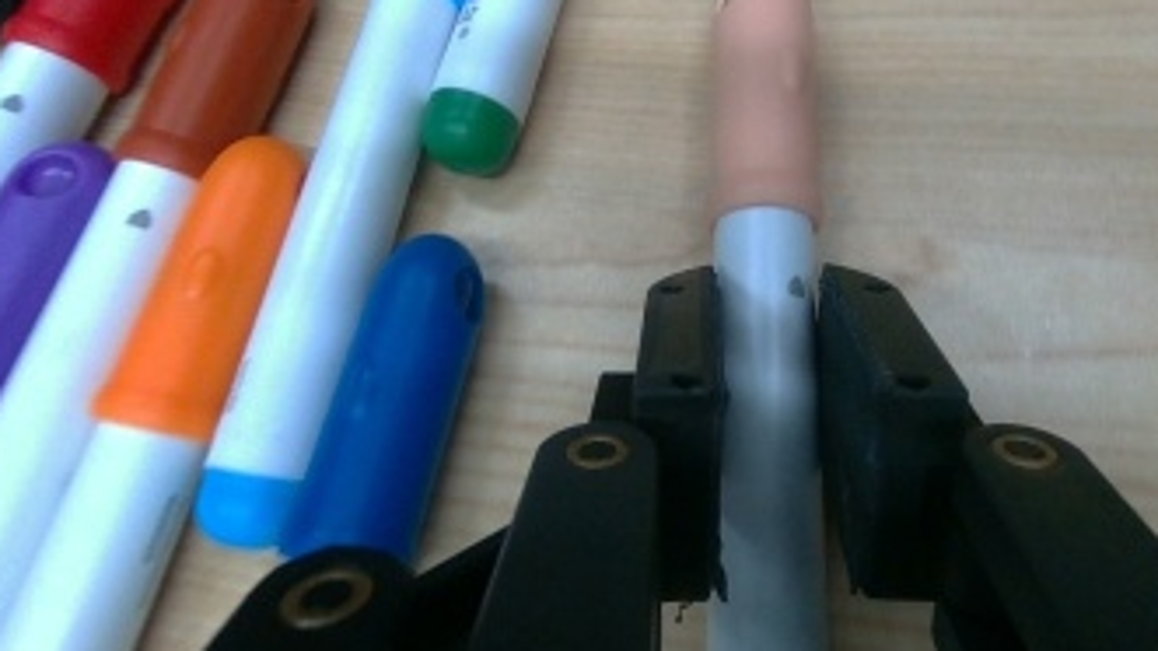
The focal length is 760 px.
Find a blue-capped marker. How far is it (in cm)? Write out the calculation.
Pixel: (386, 390)
Edge pixels: (336, 385), (448, 426)
Apparent size = √((448 − 336)² + (426 − 385)²) = 119 px
Physical size ≈ 1.6 cm
Distance = focal length × physical size / apparent size = 760 × 1.6 / 119 = 10.2 cm
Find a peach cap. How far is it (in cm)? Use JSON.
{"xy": [764, 92], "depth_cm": 10.0}
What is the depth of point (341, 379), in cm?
10.6
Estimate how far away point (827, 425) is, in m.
0.089
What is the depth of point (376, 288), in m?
0.109
